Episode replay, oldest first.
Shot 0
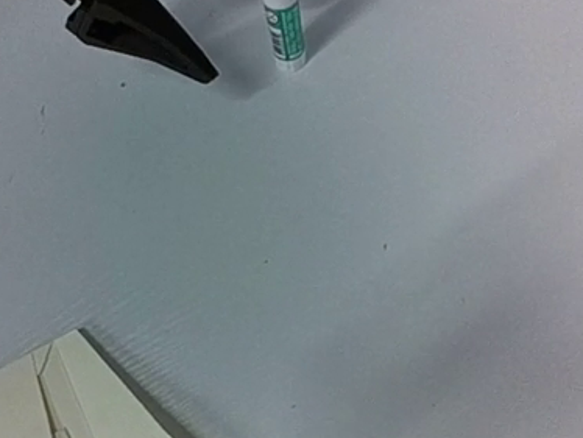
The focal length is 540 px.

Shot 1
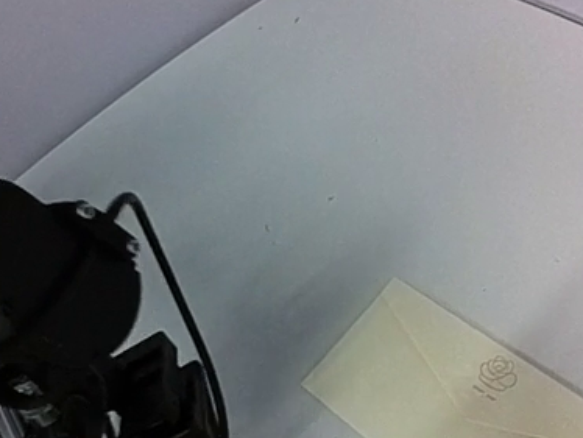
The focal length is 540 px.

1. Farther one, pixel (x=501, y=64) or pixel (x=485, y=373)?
Of pixel (x=501, y=64) and pixel (x=485, y=373), the one with the larger depth is pixel (x=501, y=64).
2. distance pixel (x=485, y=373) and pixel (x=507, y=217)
The distance of pixel (x=485, y=373) from pixel (x=507, y=217) is about 14 centimeters.
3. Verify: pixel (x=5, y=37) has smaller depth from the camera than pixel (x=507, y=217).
Nope
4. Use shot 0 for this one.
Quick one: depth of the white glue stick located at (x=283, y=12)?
The estimated depth of the white glue stick located at (x=283, y=12) from the camera is 28 centimeters.
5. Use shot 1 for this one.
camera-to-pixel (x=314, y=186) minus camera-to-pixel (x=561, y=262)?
Compared with pixel (x=561, y=262), pixel (x=314, y=186) is farther from the lens by 11 centimeters.
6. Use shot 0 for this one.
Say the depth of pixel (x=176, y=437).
The camera sees pixel (x=176, y=437) at a depth of 26 centimeters.
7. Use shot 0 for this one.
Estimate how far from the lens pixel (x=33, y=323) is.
The depth at pixel (x=33, y=323) is 29 centimeters.
